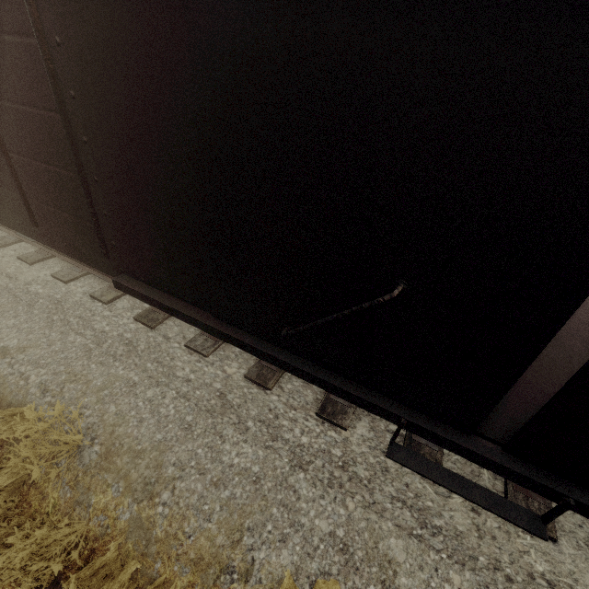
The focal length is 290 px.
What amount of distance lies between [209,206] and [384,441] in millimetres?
3115

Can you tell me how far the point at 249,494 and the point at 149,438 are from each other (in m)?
1.29

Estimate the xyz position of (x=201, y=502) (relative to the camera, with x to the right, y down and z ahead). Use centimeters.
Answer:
(-91, 203, 288)

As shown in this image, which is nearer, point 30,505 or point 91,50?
point 91,50

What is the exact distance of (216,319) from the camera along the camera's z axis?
2914mm

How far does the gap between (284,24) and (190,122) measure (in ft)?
2.91

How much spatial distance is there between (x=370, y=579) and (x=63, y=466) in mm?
3088

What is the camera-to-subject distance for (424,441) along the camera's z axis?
11.1ft

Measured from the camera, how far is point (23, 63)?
2.50 metres

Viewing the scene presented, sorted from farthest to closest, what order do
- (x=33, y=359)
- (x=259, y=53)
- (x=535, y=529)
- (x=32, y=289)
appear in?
1. (x=32, y=289)
2. (x=33, y=359)
3. (x=535, y=529)
4. (x=259, y=53)

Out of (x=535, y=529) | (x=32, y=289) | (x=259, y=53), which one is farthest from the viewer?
(x=32, y=289)

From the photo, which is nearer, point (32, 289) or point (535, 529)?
point (535, 529)

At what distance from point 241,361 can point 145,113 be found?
302 centimetres

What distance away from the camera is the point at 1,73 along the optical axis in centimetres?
269

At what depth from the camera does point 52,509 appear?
3037 mm

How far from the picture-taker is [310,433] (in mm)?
3393

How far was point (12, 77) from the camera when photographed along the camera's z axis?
2.65 metres

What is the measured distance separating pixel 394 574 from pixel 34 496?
3.69 meters

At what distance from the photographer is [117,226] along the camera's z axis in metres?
3.00

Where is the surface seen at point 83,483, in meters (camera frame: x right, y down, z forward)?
(-2.18, 1.95, 3.04)

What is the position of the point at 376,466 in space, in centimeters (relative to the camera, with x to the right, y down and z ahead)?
(89, 185, 317)

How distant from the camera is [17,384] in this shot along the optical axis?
3705mm
